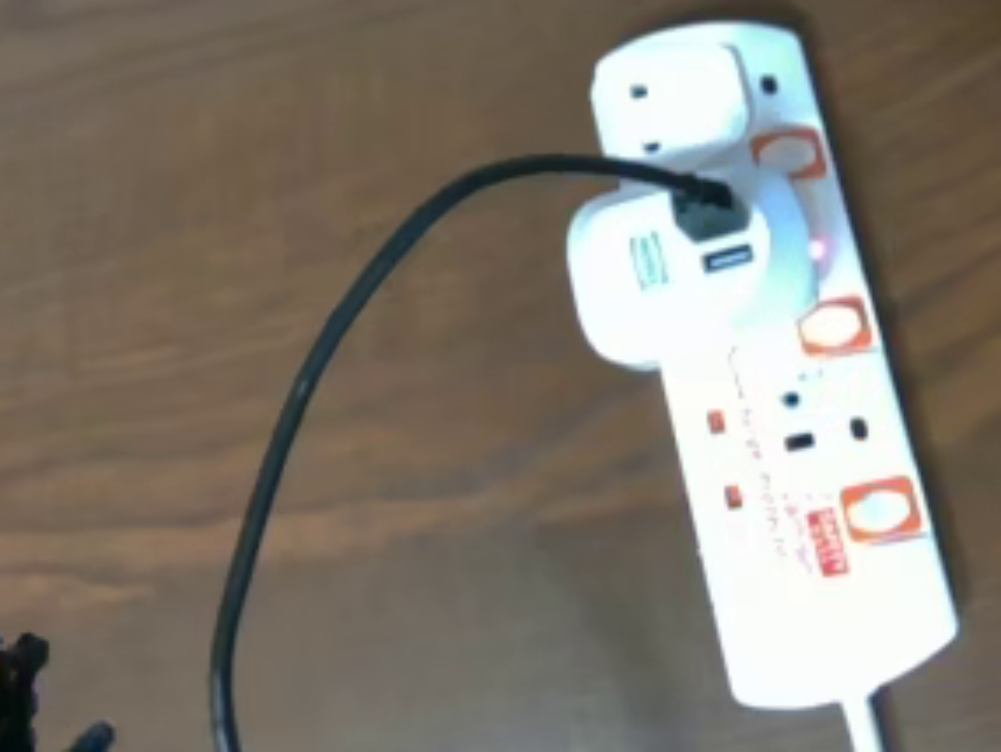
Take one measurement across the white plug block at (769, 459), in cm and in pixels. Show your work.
Physical size ≈ 20.7 cm
Edge pixels: (651, 35), (838, 702)
Apparent size = sqrt((838 - 651)^2 + (702 - 35)^2) = 693 px
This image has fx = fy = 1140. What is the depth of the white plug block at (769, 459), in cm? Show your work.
Depth = focal length * physical size / apparent size = 1140 * 20.7 / 693 = 34.1 cm
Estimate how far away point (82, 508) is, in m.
0.42
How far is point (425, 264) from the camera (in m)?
0.40
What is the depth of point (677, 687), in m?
0.35
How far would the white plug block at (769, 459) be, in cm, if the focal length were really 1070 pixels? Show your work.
Depth = focal length * physical size / apparent size = 1070 * 20.7 / 693 = 32.0 cm
